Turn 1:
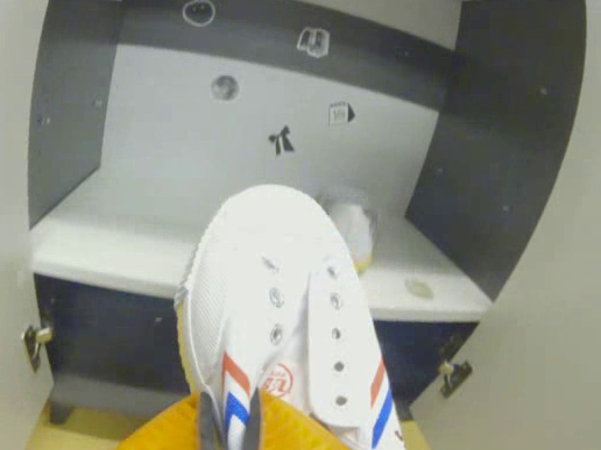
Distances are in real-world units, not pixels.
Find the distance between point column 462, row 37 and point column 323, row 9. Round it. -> 23 cm
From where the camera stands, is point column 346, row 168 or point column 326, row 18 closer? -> Point column 326, row 18
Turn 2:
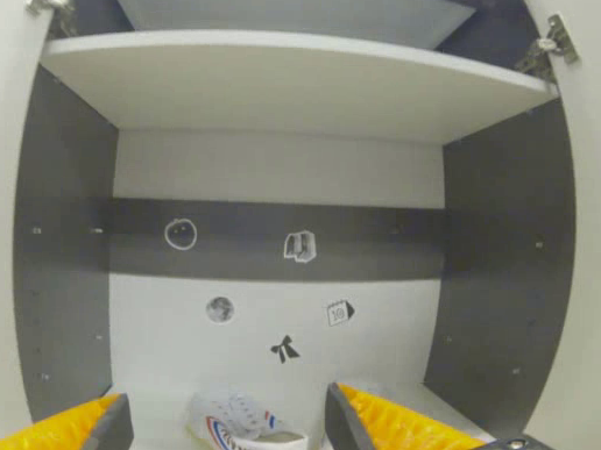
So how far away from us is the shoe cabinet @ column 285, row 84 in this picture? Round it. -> 35 cm
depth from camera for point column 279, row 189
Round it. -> 53 cm
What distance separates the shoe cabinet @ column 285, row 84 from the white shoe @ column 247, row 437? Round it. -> 41 cm
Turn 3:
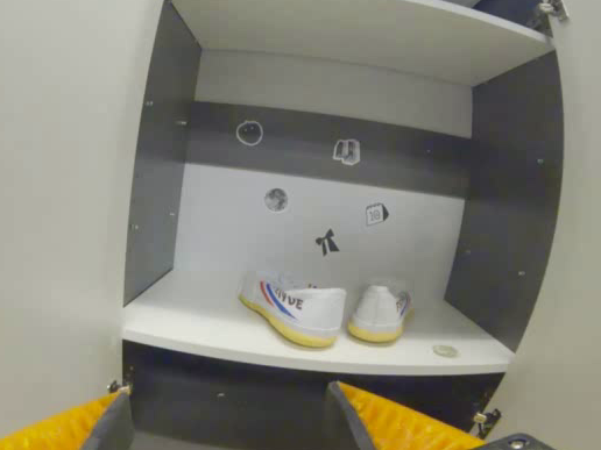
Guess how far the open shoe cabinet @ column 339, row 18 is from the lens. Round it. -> 43 cm
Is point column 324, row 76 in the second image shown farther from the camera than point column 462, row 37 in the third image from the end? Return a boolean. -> False
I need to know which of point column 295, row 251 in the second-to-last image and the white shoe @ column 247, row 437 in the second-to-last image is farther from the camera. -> Point column 295, row 251 in the second-to-last image
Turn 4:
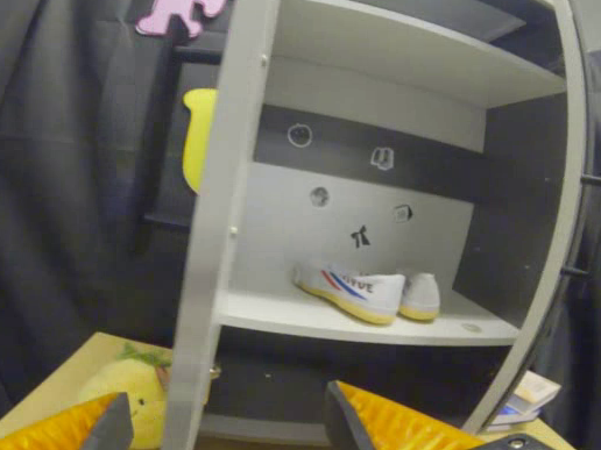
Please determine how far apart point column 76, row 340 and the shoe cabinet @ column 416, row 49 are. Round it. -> 119 cm
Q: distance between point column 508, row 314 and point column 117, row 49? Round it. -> 118 cm
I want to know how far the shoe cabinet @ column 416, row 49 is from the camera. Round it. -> 51 cm
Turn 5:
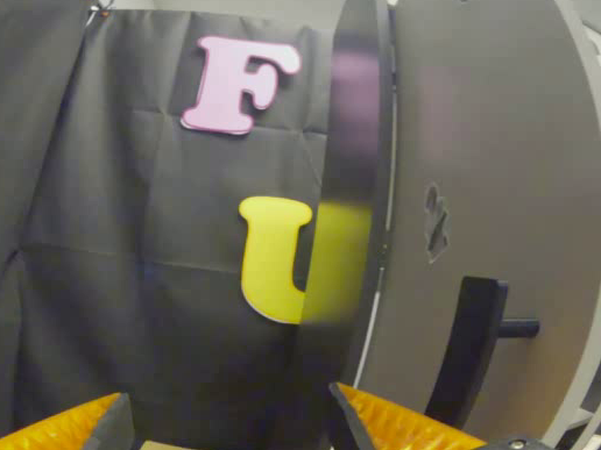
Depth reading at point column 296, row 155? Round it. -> 95 cm
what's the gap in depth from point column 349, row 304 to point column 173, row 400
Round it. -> 43 cm
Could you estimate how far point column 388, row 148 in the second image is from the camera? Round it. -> 56 cm
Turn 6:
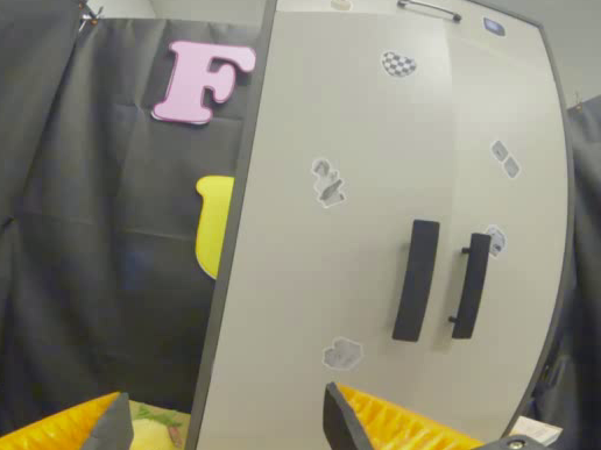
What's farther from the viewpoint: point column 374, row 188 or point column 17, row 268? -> Point column 17, row 268
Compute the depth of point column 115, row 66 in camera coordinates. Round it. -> 103 cm
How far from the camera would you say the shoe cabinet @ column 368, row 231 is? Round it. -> 46 cm
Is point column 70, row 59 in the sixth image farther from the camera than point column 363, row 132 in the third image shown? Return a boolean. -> True
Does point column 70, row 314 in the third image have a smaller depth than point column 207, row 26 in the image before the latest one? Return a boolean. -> True
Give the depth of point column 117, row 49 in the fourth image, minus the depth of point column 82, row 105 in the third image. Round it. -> 61 cm
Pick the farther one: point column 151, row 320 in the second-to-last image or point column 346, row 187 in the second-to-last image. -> Point column 151, row 320 in the second-to-last image
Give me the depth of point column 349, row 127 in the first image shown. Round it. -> 51 cm
